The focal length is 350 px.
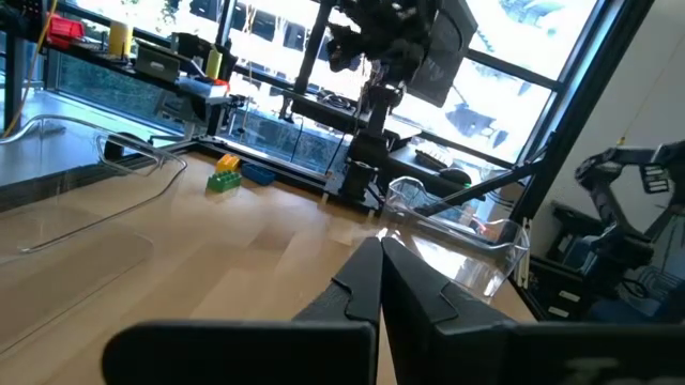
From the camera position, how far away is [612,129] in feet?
9.718

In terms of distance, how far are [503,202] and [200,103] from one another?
1.737m

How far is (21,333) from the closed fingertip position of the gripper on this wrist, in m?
0.299

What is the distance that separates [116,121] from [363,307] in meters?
3.910

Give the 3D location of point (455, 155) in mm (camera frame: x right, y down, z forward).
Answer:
(1114, -407, 3510)

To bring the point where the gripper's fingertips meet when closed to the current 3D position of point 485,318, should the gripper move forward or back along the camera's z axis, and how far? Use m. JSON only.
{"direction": "back", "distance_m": 0.050}

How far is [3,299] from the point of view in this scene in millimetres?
274

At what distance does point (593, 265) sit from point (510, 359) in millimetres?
962

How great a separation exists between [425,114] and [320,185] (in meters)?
2.871

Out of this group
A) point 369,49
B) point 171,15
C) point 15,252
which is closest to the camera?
point 15,252

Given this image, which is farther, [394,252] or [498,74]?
[498,74]

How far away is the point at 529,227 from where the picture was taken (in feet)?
2.450

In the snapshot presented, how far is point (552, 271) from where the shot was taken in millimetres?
765

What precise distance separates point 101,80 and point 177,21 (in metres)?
0.942

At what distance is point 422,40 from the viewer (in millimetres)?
549

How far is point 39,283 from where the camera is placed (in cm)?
29.8

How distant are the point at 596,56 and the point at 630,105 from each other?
9.800 feet

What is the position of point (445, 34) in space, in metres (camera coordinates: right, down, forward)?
(0.342, -0.550, 1.175)

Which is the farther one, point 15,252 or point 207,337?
point 15,252

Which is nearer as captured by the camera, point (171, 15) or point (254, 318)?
point (254, 318)

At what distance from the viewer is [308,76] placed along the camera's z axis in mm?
1240

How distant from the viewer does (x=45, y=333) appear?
0.259 m

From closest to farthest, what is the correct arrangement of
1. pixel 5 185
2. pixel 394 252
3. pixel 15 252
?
pixel 394 252
pixel 15 252
pixel 5 185

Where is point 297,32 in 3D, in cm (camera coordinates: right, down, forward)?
(-44.8, -150.1, 316.9)

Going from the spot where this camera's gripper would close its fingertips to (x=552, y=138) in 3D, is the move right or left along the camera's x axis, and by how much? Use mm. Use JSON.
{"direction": "right", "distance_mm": 411}

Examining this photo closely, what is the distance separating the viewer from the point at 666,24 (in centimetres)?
272.7

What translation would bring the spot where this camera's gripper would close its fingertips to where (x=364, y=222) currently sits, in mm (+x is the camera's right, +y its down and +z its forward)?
(28, 37, 599)
